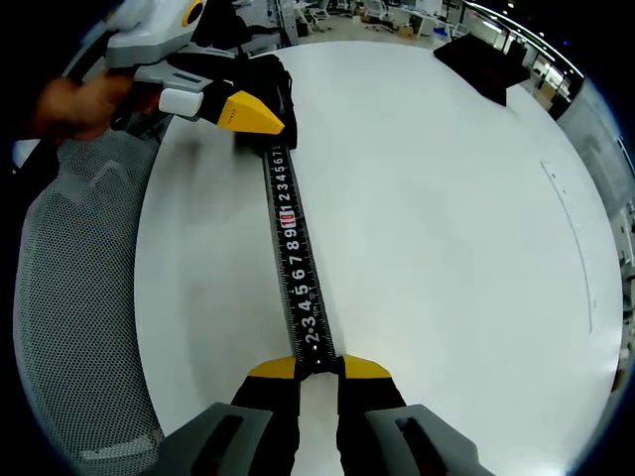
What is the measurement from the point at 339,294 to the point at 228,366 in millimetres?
98

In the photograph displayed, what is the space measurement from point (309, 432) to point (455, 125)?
344 mm

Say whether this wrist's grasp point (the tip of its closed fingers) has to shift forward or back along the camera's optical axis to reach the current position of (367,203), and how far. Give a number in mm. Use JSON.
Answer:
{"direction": "forward", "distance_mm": 32}

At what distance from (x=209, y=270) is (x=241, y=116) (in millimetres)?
124

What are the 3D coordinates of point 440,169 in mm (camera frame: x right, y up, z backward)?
(114, 79, -164)

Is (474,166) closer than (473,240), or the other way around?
(473,240)

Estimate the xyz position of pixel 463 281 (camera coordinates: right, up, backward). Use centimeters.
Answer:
(11.1, -2.2, -13.4)

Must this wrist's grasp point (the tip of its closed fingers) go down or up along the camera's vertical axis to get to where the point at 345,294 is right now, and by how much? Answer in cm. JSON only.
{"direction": "up", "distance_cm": 3.4}

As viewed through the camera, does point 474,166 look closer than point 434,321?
No

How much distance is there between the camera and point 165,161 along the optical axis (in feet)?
0.67

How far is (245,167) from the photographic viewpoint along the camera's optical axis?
179 mm

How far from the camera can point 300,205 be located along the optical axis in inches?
5.50

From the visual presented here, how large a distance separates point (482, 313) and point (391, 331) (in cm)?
8.1

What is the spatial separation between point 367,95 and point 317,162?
0.13m

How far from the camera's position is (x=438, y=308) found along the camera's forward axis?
130 mm

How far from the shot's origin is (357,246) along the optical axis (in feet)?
0.48

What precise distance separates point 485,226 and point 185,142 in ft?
1.17

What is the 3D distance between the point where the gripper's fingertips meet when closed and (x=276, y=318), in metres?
0.04

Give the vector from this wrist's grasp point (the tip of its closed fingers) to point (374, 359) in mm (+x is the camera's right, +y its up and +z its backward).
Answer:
(32, -10, 2)

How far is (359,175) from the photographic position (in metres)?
0.17

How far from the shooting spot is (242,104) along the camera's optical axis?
0.12 m

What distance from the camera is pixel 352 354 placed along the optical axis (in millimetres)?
126

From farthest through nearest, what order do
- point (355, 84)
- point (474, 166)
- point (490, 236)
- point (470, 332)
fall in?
point (355, 84)
point (474, 166)
point (490, 236)
point (470, 332)

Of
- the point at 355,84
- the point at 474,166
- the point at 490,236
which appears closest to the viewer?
the point at 490,236

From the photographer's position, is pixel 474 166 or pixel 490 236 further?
pixel 474 166

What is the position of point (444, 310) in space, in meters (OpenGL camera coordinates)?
(0.091, -0.043, -0.129)

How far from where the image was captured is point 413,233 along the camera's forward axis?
0.15 metres
